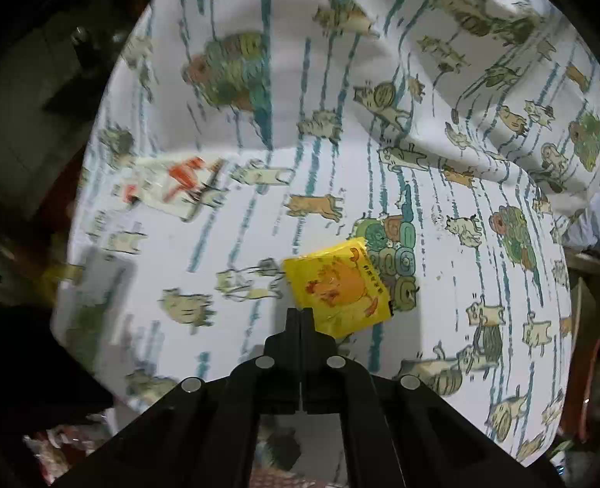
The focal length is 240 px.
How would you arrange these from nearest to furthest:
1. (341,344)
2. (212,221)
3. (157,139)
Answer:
1. (341,344)
2. (212,221)
3. (157,139)

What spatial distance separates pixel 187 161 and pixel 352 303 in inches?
7.69

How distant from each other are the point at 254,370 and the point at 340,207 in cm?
13.8

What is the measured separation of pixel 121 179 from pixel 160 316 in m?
0.183

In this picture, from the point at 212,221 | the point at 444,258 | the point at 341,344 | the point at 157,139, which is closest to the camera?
the point at 341,344

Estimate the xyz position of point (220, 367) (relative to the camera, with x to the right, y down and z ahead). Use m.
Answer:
(-0.049, 0.076, 0.126)

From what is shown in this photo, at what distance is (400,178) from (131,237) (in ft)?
0.817

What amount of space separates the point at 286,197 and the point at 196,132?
11.3 centimetres

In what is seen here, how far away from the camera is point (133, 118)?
185 mm

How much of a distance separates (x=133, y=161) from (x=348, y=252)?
256 millimetres

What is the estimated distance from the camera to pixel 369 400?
5.8 cm

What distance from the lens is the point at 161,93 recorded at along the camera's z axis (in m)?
0.147

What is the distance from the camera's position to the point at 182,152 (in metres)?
0.214

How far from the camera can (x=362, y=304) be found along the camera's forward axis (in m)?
0.141

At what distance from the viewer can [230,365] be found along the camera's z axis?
0.417 feet

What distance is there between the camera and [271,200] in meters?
0.187

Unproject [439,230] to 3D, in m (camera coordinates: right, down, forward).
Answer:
(0.113, -0.012, 0.169)

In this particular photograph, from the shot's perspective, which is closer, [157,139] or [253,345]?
[253,345]

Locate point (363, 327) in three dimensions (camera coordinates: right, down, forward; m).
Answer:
(0.039, 0.051, 0.136)

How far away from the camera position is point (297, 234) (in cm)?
17.1

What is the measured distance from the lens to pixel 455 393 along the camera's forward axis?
10.8 centimetres

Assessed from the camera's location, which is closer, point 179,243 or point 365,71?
point 365,71

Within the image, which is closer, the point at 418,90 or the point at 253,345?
the point at 253,345
